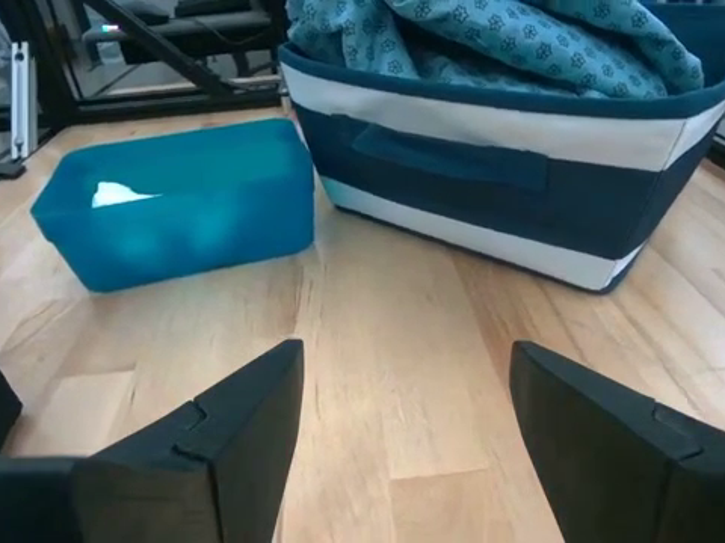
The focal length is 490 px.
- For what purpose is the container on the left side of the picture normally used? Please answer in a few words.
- Holding or storing small items.
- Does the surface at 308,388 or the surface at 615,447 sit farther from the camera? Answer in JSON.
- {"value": "surface at 308,388"}
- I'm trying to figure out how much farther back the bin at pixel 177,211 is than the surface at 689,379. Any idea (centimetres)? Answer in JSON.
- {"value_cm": 7.0}
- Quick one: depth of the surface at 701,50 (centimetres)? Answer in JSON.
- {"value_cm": 39.5}
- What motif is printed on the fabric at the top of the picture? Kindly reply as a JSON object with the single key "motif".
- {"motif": "small dark flower-like or paw-like shapes"}
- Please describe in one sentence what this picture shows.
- Between the dark jaws of a gripper, a light wooden surface is visible, with a small teal bin and a larger navy-and-white basket filled with blue-green fabric standing on it.
